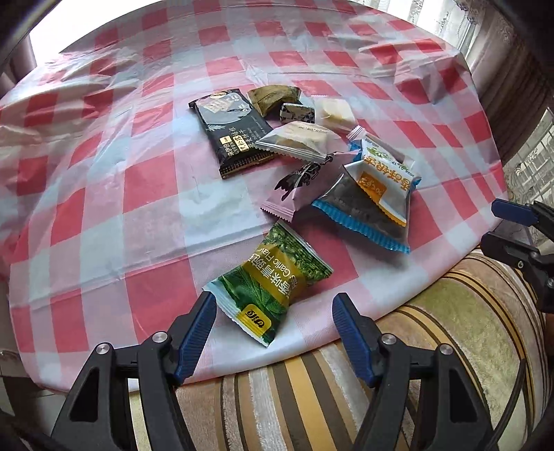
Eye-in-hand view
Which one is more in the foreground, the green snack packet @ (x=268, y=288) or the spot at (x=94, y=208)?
The green snack packet @ (x=268, y=288).
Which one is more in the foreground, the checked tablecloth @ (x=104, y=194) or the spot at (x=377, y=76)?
The checked tablecloth @ (x=104, y=194).
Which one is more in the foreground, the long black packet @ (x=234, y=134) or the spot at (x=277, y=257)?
The spot at (x=277, y=257).
